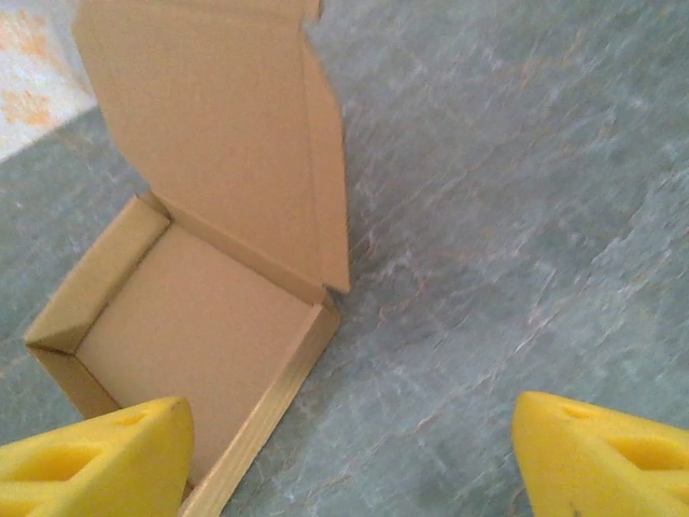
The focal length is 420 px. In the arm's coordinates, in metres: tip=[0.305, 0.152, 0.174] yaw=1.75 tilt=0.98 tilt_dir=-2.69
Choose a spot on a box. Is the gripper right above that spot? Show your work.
Box: pixel (197, 301)
Going straight down, the gripper lands at: (460, 446)
Error right in the image ≈ -0.189 m
Error up in the image ≈ 0.106 m
Image right, in the arm's axes = (cos(yaw), sin(yaw)) = (cos(1.75), sin(1.75)) = (-0.178, 0.984)
Image up, in the arm's axes = (-sin(yaw), cos(yaw)) = (-0.984, -0.178)
Move = error right × image right + error up × image up = -0.189 × (-0.178, 0.984) + 0.106 × (-0.984, -0.178) = (-0.071, -0.205) m
Target = tip + move = (0.305, 0.152) + (-0.071, -0.205) = (0.234, -0.053) m
Length of the move = √((-0.071)² + (-0.205)²) = 0.217 m
Lined up (within 0.02 m)? 0.217 ≥ 0.02, so no
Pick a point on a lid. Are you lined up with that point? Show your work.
Lid: pixel (219, 105)
Going straight down, the gripper lands at: (460, 446)
Error right in the image ≈ -0.083 m
Error up in the image ≈ 0.153 m
Image right, in the arm's axes = (cos(yaw), sin(yaw)) = (cos(1.75), sin(1.75)) = (-0.178, 0.984)
Image up, in the arm's axes = (-sin(yaw), cos(yaw)) = (-0.984, -0.178)
Move = error right × image right + error up × image up = -0.083 × (-0.178, 0.984) + 0.153 × (-0.984, -0.178) = (-0.136, -0.109) m
Target = tip + move = (0.305, 0.152) + (-0.136, -0.109) = (0.169, 0.043) m
Length of the move = √((-0.136)² + (-0.109)²) = 0.174 m
Lined up (within 0.02 m)? 0.174 ≥ 0.02, so no
